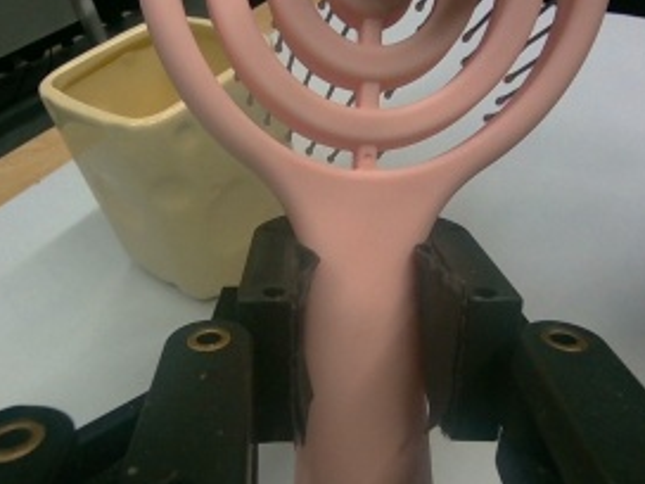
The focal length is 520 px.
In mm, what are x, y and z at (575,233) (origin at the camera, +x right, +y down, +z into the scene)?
(134, -4, 276)

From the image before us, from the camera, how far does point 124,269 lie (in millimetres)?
291

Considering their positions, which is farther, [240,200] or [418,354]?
[240,200]

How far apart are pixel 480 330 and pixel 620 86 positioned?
0.373m

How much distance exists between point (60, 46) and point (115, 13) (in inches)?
10.48

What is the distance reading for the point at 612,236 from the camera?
0.272 metres

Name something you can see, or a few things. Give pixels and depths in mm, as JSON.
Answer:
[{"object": "brush", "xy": [363, 252], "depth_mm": 78}]

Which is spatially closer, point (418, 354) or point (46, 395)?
point (418, 354)

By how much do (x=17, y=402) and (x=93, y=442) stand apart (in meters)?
0.215

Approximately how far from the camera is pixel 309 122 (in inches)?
2.92

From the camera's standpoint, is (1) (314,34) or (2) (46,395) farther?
(2) (46,395)

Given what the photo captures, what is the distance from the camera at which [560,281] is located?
0.837 feet

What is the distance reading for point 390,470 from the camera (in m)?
0.085

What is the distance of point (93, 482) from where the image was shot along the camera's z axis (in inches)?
2.43

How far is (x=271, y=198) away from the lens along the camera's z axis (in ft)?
0.823

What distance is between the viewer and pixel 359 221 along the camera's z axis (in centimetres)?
7.7

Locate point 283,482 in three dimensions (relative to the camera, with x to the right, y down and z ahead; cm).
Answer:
(-1.5, 9.4, 20.1)

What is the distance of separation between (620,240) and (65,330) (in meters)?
0.292
